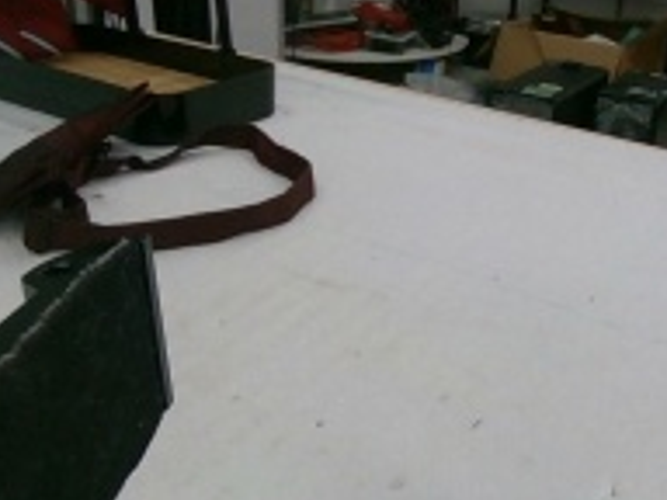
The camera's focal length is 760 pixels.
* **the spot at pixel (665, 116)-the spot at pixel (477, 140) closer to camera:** The spot at pixel (477, 140).
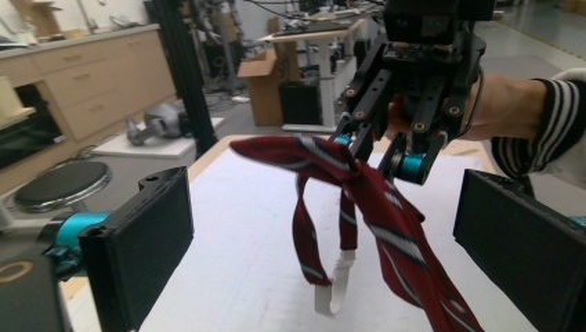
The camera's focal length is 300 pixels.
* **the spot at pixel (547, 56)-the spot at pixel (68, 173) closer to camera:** The spot at pixel (68, 173).
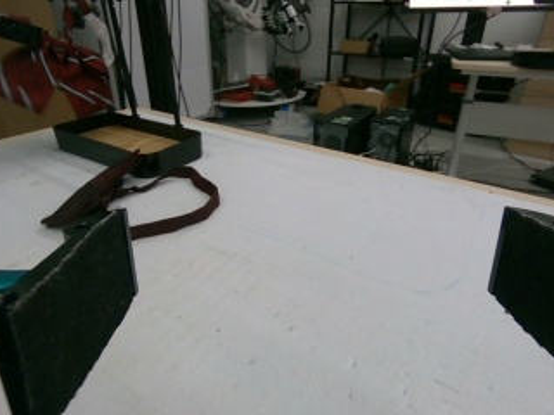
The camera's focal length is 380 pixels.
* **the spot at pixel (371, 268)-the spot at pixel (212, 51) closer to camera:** The spot at pixel (371, 268).
